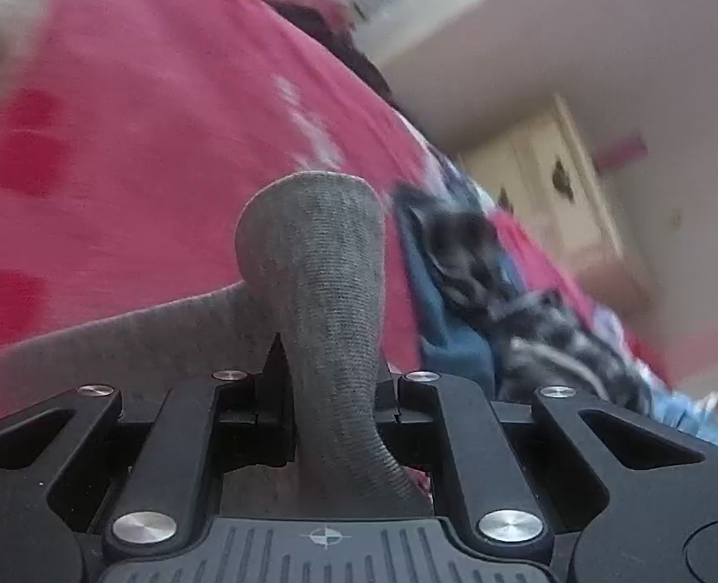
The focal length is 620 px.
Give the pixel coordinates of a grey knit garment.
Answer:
[326,288]

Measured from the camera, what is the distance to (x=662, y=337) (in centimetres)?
166.9

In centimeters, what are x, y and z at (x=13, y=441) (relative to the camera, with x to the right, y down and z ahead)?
(-4.9, 2.3, 7.8)

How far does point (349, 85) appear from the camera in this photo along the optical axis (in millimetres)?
673

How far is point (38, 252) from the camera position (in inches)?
11.92

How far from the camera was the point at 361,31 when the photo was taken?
73.30 inches

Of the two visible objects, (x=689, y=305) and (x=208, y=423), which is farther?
(x=689, y=305)

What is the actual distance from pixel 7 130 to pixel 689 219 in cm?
186.8

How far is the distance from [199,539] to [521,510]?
0.038 m

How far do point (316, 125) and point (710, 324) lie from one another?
1.470 metres

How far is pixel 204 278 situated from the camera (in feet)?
1.312

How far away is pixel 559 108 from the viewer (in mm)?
1682

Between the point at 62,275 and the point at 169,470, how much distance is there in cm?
27.5

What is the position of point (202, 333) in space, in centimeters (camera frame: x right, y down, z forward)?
(-3.8, 1.1, 14.8)

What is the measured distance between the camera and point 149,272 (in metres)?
0.364

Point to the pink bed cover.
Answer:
[128,123]

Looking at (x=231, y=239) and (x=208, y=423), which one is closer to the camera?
(x=208, y=423)

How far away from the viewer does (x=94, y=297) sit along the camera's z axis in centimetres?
32.4

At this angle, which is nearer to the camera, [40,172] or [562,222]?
[40,172]
